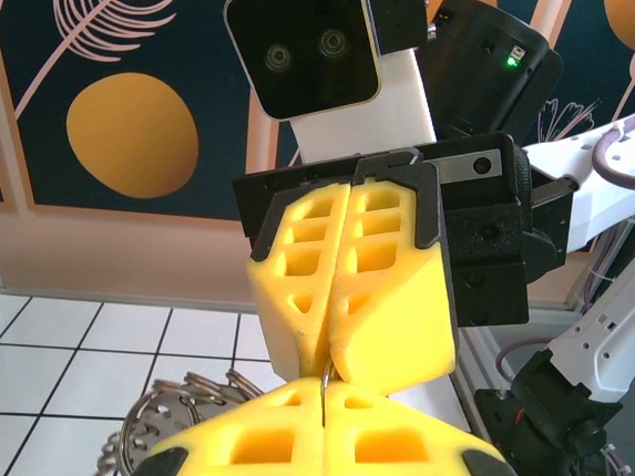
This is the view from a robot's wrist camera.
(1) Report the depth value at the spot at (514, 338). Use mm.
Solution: 712 mm
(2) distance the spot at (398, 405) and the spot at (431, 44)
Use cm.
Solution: 18.5 cm
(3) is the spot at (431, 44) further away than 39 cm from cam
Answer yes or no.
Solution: No
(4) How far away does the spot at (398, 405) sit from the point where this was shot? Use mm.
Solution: 78 mm
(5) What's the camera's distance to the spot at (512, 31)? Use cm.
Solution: 19.3 cm
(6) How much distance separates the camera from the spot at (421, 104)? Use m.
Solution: 0.153 m
